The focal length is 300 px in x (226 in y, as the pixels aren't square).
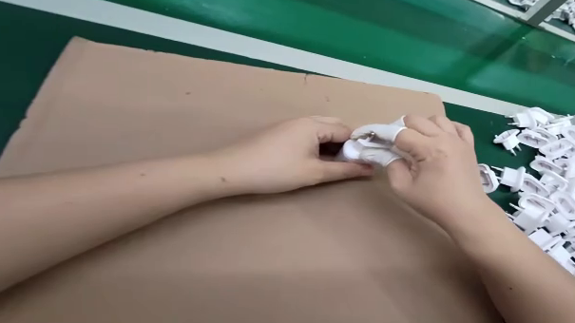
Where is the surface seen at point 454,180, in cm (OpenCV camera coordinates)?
(12.1, 2.1, 20.2)

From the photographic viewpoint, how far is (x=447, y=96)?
37.1 centimetres

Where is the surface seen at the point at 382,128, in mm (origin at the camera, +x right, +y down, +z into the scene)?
(74, -36, 236)

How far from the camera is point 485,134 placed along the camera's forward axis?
0.356m

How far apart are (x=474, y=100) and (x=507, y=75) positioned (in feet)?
0.552

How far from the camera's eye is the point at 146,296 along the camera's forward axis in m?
0.276

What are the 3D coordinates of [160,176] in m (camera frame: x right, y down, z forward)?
(-0.070, 0.011, 0.229)

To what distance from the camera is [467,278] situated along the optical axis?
0.257 meters

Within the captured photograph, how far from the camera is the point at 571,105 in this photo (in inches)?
17.06

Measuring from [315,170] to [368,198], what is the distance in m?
0.078

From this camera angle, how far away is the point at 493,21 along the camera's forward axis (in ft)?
1.765

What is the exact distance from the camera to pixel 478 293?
252 mm

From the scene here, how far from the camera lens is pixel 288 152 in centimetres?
24.6

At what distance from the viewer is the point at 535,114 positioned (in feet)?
1.208
